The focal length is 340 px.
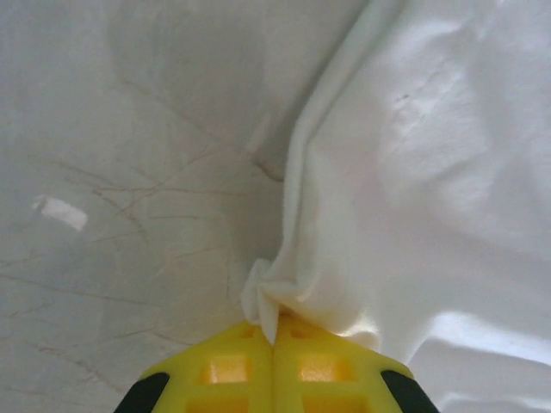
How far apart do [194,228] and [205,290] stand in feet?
0.06

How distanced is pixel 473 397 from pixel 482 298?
46 millimetres

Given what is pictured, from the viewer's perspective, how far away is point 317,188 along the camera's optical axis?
0.271 ft

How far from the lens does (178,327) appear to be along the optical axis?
3.50 inches

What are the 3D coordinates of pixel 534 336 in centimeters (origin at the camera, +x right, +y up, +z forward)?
(9.5, -4.7, 12.0)

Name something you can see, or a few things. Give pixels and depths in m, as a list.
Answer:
- white cloth [430, 172]: 0.090 m

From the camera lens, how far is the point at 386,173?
87 millimetres

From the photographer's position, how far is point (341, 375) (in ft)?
0.23

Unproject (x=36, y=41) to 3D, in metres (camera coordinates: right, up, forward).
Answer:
(-0.043, 0.031, 0.061)

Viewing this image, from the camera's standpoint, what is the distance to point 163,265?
0.08 m

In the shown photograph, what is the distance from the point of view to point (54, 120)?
6.6cm

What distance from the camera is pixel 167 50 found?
0.218 feet

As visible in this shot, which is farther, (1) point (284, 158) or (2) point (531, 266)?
(2) point (531, 266)

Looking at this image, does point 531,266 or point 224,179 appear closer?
point 224,179

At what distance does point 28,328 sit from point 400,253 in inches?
3.90

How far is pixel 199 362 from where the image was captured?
0.07 meters

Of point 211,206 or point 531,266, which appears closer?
point 211,206

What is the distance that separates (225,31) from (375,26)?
1.30 inches
